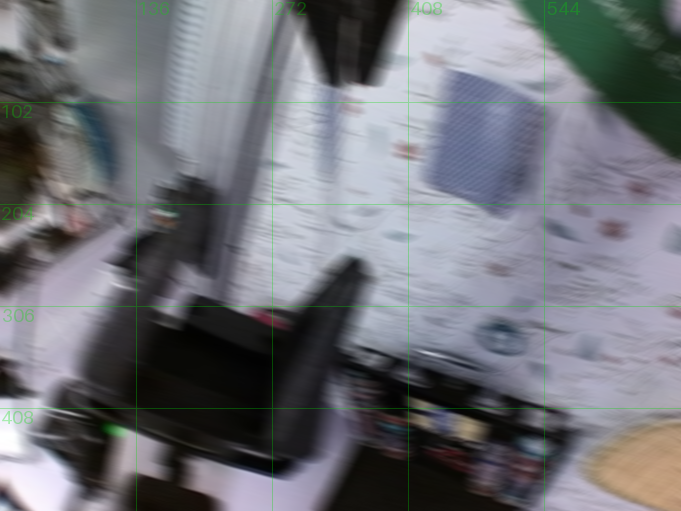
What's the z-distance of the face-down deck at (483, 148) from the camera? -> 231 millimeters
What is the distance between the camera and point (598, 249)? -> 238 millimeters
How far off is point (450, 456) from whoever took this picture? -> 468 millimeters
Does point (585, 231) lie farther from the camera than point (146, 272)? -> Yes
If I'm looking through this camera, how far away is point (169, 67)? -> 399 millimeters
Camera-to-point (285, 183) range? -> 397 millimeters
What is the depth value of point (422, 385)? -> 406 millimeters
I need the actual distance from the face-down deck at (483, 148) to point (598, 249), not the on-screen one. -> 116 millimeters
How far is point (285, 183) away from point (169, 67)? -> 215 millimeters
